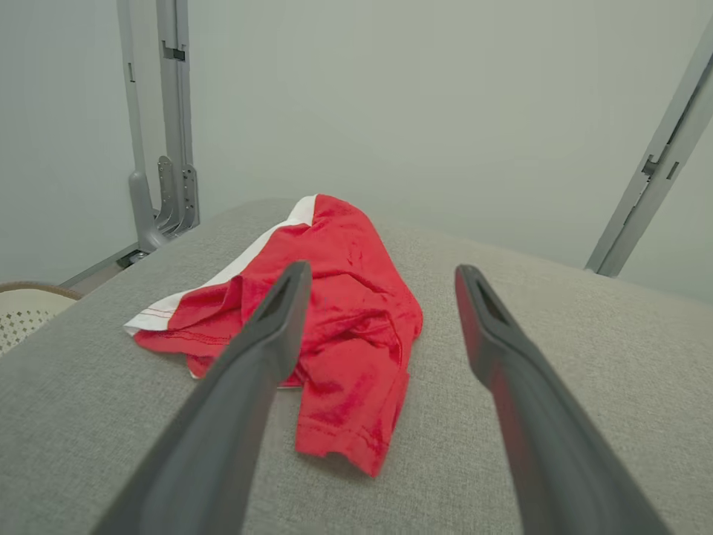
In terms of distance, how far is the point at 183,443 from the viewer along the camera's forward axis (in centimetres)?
5.8

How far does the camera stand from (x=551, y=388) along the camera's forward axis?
0.07 metres

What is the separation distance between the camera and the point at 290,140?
2.611 feet

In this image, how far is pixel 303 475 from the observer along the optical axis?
20.2cm

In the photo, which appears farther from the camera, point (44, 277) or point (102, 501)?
point (44, 277)

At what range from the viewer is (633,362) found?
12.07 inches

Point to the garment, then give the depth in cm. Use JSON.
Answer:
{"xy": [343, 327], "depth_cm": 25.5}

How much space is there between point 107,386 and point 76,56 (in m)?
0.62

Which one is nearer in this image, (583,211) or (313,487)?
(313,487)

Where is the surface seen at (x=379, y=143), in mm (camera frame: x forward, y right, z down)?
(748, 48, -260)

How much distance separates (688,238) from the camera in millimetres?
673

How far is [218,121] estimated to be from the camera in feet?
2.68

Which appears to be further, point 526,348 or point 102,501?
point 102,501

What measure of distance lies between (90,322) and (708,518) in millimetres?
439

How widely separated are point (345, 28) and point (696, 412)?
0.75 m

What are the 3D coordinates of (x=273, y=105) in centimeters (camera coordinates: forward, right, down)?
(76.9, -17.8, -34.7)

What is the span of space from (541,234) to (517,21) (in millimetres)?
406

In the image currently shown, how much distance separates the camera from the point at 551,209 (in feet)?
2.36
